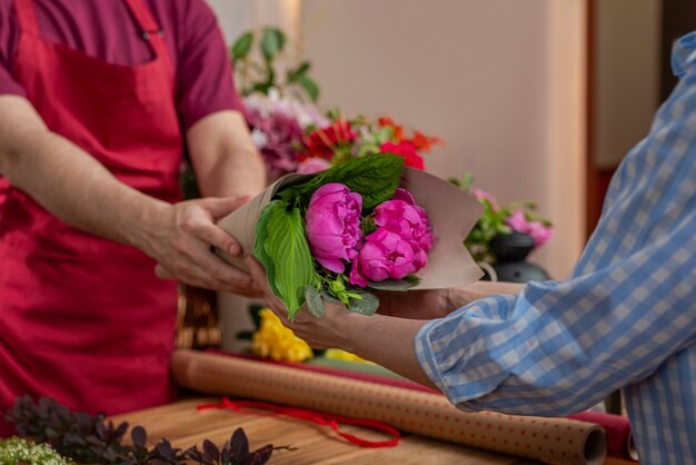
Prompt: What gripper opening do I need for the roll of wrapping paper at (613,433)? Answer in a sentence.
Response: It measures about 0.05 m.

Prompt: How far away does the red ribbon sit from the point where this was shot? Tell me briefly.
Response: Somewhere near 1.92 m.

